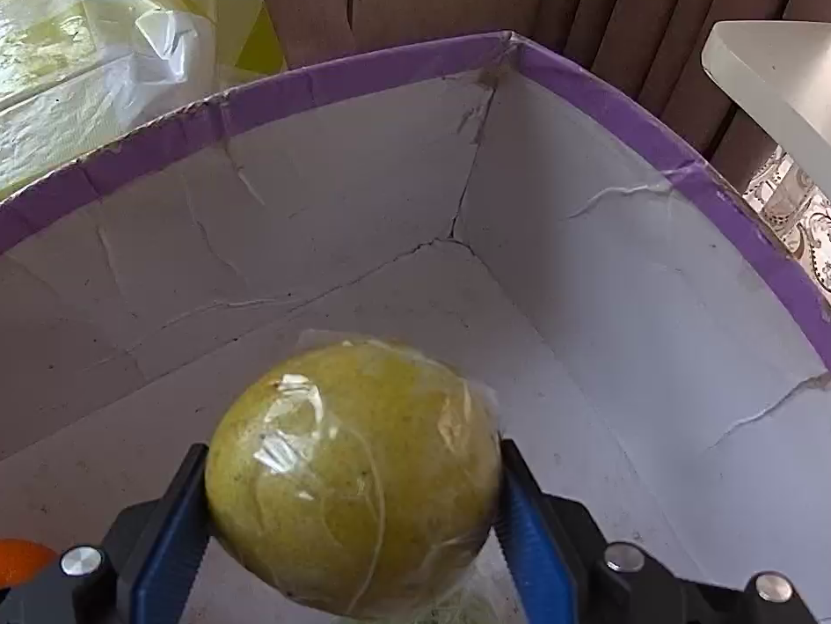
Query: Find the true width of the large plastic-wrapped yellow-green fruit at 354,465. Tell me briefly.
Result: roughly 55 mm
Query: depth from camera for the large plastic-wrapped yellow-green fruit at 354,465
Tell me briefly.
Result: Depth: 88 mm.
